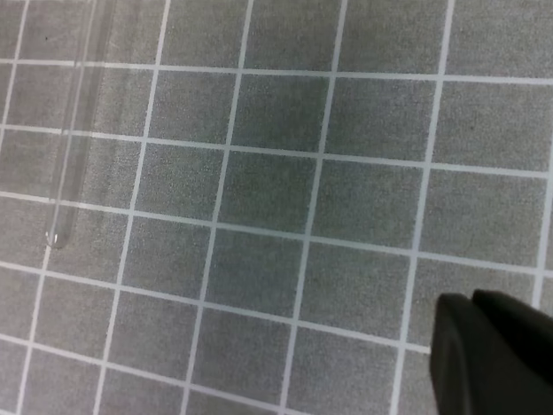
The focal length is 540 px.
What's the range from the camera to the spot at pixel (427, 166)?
Roughly 23.5cm.
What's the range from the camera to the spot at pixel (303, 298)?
Roughly 24.3cm.
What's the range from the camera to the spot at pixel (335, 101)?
Roughly 25.2cm.
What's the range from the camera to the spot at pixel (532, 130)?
Roughly 22.5cm.
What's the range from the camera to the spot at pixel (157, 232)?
Roughly 27.1cm.
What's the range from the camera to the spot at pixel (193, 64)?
Roughly 27.8cm.
